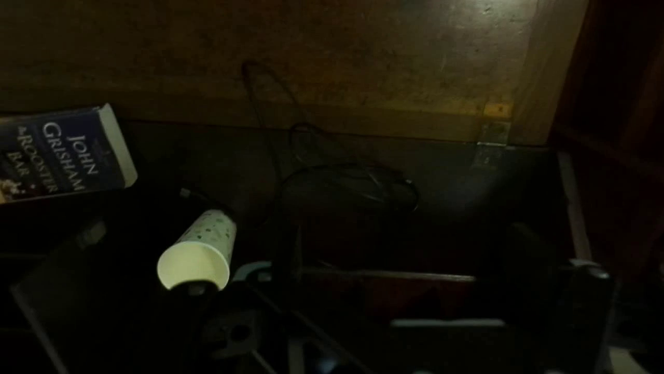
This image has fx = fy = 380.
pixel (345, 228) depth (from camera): 580 mm.
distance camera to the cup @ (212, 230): 495 mm.
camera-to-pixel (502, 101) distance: 503 mm.
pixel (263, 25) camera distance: 459 mm.
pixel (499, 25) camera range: 465 mm.
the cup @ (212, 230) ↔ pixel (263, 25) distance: 265 mm.
